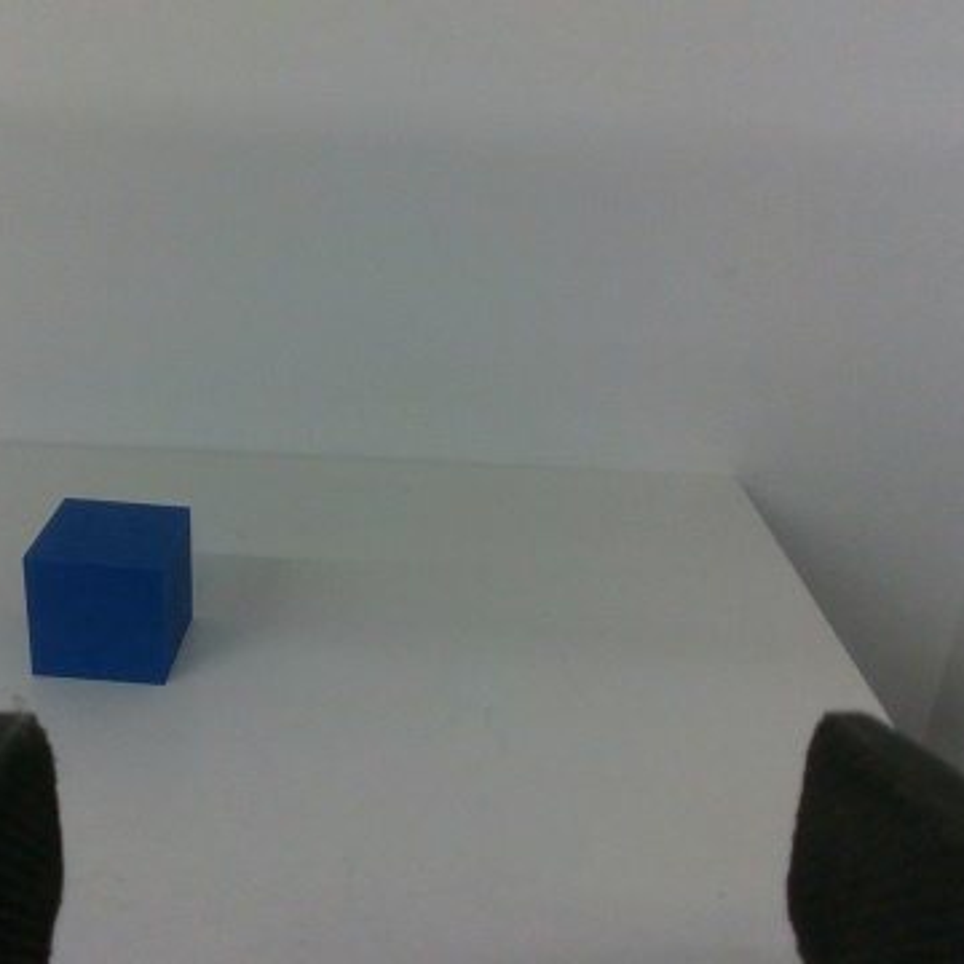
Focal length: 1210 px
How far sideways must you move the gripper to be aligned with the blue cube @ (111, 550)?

99 millimetres to the left

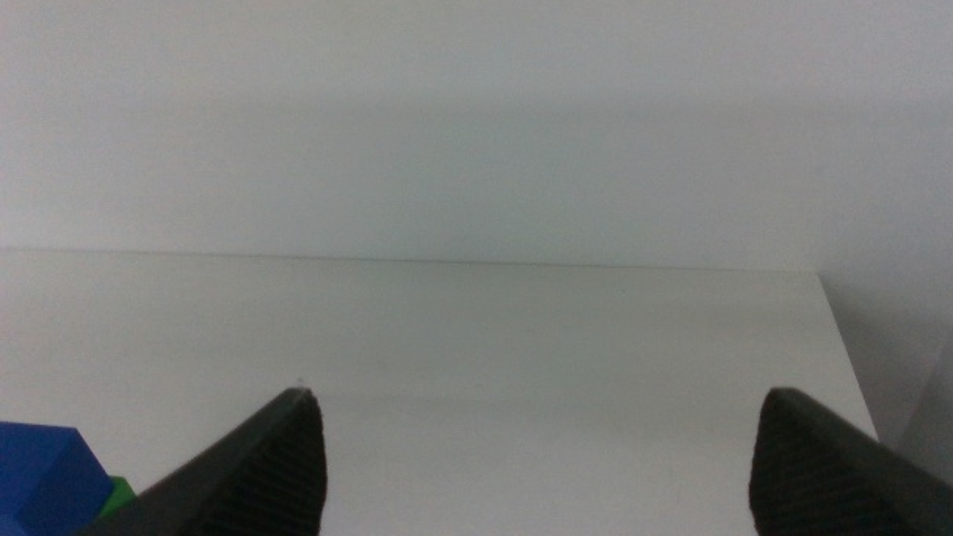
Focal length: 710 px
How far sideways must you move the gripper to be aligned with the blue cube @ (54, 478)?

223 millimetres to the left

